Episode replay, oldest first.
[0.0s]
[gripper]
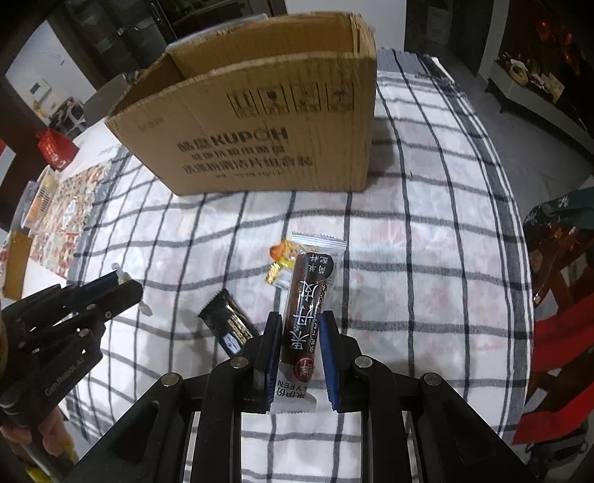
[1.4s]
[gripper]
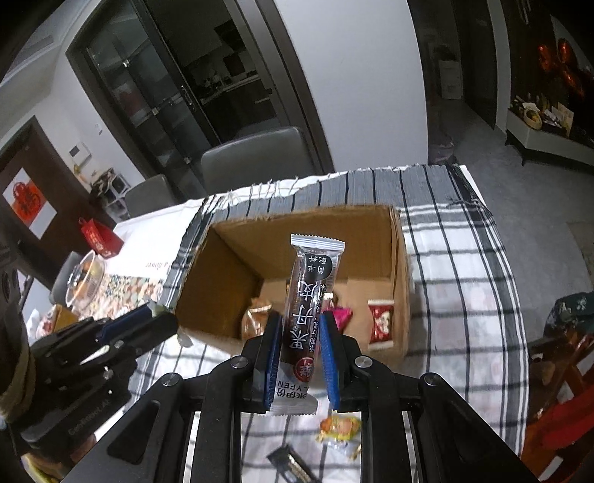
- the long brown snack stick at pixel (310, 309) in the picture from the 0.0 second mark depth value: 11.9 cm
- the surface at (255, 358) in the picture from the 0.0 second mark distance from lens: 8.3 cm
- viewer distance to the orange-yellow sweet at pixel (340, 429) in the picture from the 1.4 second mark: 20.4 cm
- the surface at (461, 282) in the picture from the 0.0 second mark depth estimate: 18.0 cm
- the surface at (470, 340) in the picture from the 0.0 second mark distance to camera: 15.8 cm
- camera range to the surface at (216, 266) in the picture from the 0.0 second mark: 23.0 cm
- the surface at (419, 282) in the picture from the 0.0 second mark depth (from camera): 18.9 cm
